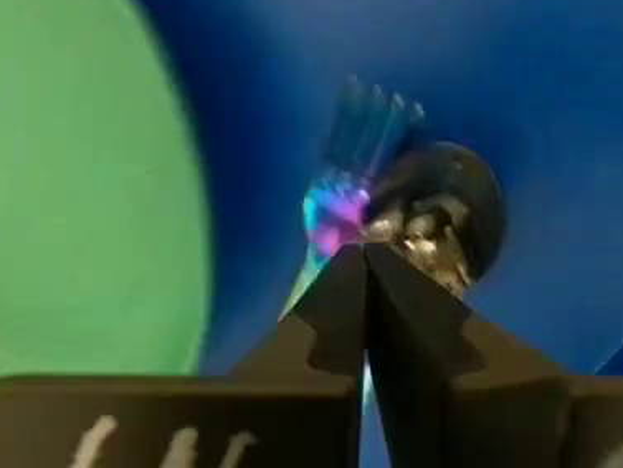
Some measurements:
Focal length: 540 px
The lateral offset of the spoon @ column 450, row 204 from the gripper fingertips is 3.2 centimetres right.
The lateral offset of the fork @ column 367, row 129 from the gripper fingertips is 0.9 centimetres right.
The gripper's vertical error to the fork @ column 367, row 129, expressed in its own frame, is 0.8 centimetres up.
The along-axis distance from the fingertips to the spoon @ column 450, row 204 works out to 4.9 centimetres.
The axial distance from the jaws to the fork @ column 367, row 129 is 7.1 centimetres.
